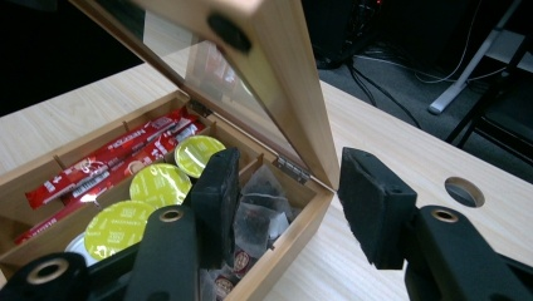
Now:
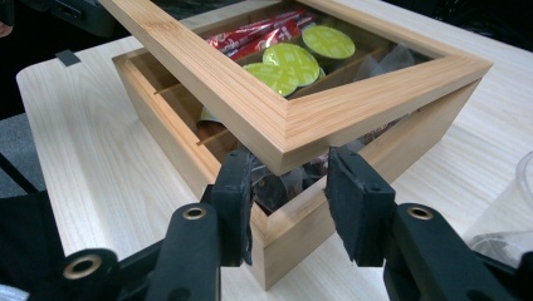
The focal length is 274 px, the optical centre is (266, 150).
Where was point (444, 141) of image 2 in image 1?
[320, 231]
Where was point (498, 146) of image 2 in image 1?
hidden
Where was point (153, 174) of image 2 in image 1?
out of view
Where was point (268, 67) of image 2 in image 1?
[131, 206]
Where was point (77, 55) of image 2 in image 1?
out of view
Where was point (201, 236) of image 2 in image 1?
on the gripper
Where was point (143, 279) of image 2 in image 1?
on the gripper
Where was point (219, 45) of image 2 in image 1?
[82, 175]
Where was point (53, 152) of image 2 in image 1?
out of view
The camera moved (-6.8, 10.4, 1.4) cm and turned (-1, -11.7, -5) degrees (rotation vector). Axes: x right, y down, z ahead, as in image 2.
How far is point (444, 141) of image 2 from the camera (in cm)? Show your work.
In image 1: (320, 231)
Lens distortion: small
Corrected for the turn = (320, 231) rotated by (1, 11.7, 5) degrees = (373, 238)
Parallax in y = 238 - 141 = 97 px
Pixels from centre = 238 - 150 = 88 px
Depth = (focal length * move down - pixels from centre * move ahead) / parallax = (274 * 10.4 - 88 * 1.4) / 97 = (2849.6 - 123.2) / 97 = 2726.4 / 97 = 28.1 cm
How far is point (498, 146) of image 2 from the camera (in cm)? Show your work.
In image 1: hidden, so can't triangulate
Estimated depth ≈ 27.2 cm
